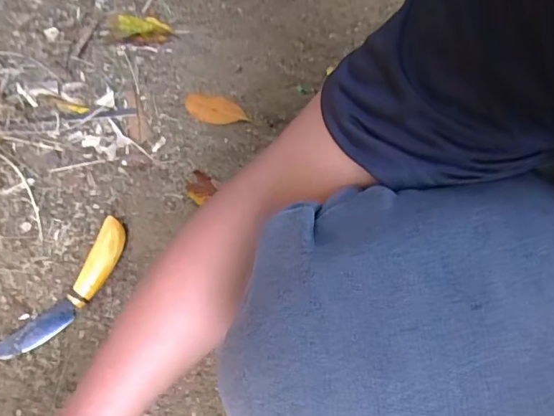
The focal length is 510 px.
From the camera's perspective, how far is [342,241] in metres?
0.199

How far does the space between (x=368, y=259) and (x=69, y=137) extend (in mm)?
602

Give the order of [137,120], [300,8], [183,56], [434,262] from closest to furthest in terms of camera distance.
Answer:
[434,262] < [137,120] < [183,56] < [300,8]

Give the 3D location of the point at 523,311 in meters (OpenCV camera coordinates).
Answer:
(0.086, 0.036, 0.182)

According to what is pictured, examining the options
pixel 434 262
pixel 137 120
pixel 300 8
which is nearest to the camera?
pixel 434 262

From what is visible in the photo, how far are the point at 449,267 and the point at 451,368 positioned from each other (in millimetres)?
37

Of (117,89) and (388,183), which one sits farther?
(117,89)

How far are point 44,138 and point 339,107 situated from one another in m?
0.533

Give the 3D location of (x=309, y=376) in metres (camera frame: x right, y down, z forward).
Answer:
(0.011, 0.055, 0.168)

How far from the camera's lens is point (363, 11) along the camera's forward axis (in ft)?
2.934

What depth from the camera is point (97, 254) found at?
613 mm

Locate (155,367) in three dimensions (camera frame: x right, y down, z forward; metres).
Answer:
(-0.080, 0.105, 0.335)

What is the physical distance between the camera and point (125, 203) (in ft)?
2.200

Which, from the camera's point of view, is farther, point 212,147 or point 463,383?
point 212,147

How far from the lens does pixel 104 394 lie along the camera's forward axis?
338 mm

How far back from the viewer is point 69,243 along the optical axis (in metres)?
0.632

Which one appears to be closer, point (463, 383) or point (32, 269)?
point (463, 383)

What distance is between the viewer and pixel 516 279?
191mm

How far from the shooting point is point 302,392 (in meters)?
0.168

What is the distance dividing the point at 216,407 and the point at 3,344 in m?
0.256

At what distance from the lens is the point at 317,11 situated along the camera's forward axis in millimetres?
892

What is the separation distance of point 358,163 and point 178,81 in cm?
56.5
